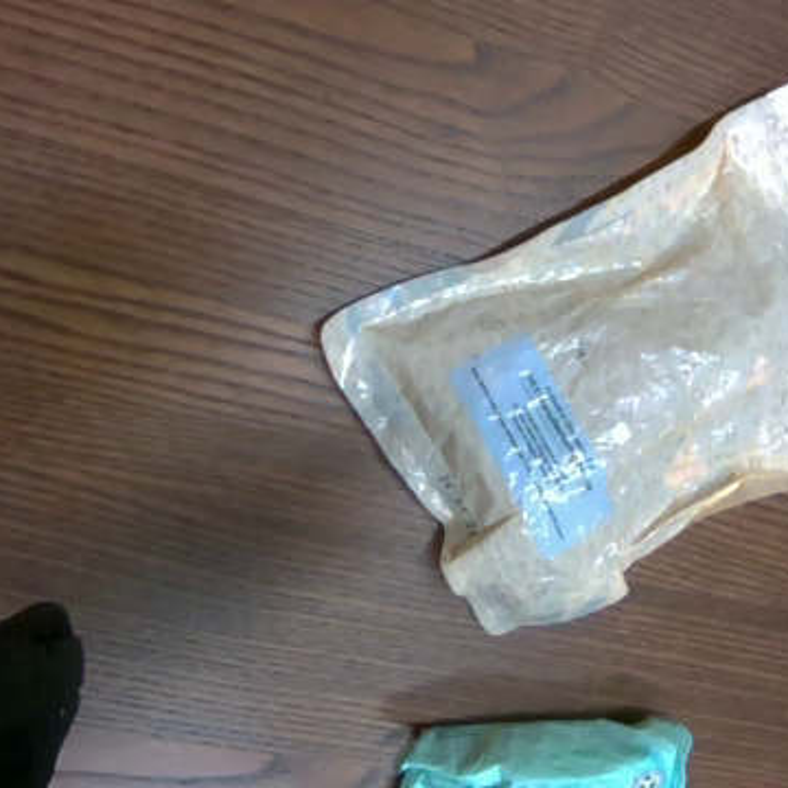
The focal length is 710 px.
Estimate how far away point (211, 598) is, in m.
0.263
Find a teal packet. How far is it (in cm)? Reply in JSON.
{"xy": [594, 754], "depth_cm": 27.6}
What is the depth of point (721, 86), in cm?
29.6
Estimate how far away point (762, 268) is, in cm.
27.7
